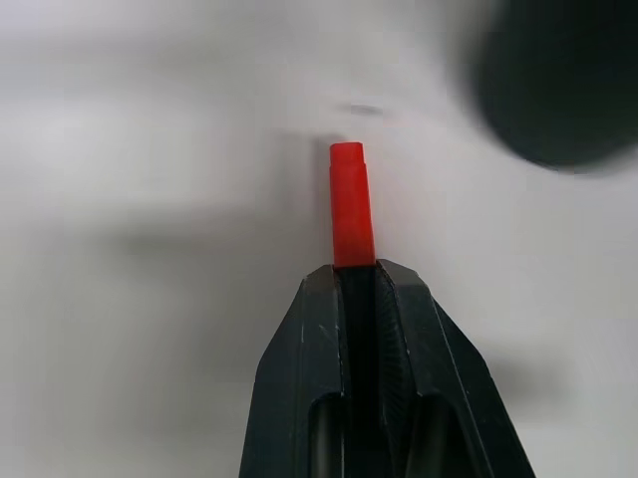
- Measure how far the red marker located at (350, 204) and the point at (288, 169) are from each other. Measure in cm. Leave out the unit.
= 2.3
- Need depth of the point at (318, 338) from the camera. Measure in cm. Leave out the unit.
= 6.6
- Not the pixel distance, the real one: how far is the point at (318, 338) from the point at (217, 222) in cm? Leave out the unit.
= 5.3
